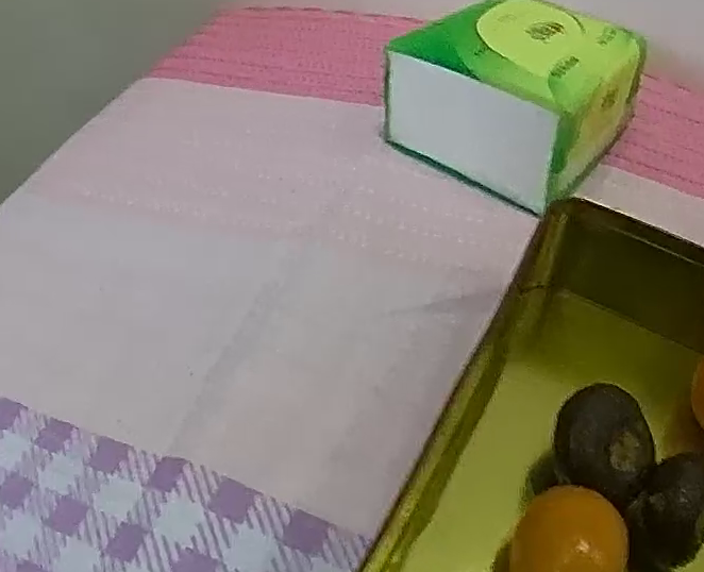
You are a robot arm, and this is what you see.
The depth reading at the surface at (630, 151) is 36.2 centimetres.
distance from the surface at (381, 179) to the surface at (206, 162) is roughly 9.2 centimetres
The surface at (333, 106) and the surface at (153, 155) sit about 10.8 centimetres from each other.
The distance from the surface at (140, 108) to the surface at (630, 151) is 29.5 centimetres.
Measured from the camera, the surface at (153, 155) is 34.8 centimetres away.
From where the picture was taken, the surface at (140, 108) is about 38.8 centimetres away.
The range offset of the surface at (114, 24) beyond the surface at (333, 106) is 19.3 centimetres.
